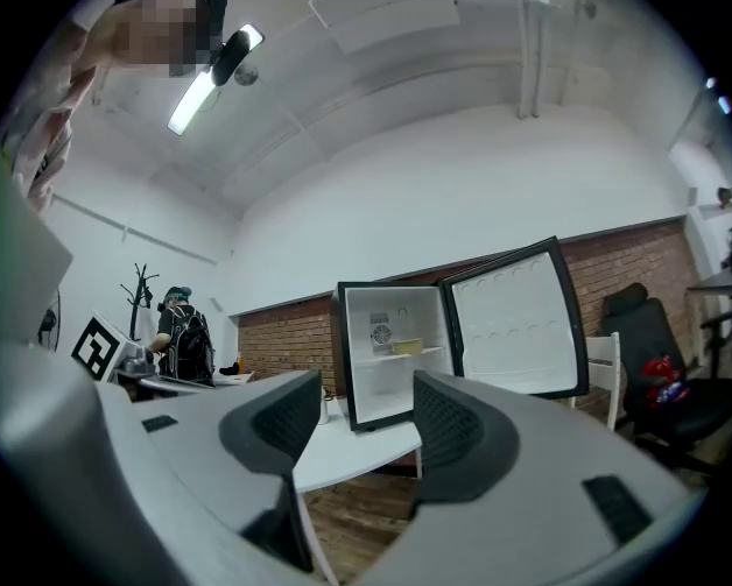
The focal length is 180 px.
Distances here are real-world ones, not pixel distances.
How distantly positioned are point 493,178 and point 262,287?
227.3cm

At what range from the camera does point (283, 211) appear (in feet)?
5.908

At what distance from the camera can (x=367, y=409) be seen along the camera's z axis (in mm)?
517

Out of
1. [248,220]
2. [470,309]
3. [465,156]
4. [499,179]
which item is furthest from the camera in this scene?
[248,220]

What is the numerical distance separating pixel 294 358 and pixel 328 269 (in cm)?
86.9

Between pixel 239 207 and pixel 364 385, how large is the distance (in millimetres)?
2906

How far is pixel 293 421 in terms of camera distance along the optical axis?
6.8 cm

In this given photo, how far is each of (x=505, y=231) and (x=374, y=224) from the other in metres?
0.906

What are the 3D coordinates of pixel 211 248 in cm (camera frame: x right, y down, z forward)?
(-202.3, -56.3, 182.2)

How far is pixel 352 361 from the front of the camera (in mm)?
515

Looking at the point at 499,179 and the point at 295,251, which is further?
the point at 295,251

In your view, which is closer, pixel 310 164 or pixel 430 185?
pixel 430 185

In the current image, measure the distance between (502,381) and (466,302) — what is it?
28.8 cm

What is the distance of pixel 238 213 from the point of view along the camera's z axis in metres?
2.230

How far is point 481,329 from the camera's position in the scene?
0.527 metres

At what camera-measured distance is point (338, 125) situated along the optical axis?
1334 mm

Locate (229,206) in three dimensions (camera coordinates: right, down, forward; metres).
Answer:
(-2.054, -1.275, 2.065)

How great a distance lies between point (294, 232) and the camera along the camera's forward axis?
163.4 cm

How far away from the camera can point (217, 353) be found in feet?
5.488

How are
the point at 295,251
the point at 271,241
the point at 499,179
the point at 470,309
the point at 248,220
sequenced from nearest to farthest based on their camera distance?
1. the point at 470,309
2. the point at 499,179
3. the point at 295,251
4. the point at 271,241
5. the point at 248,220

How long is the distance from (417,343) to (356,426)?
0.336 meters

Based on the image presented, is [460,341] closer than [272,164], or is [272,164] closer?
[460,341]

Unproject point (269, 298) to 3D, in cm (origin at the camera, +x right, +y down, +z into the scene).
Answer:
(-94.8, 6.2, 160.9)
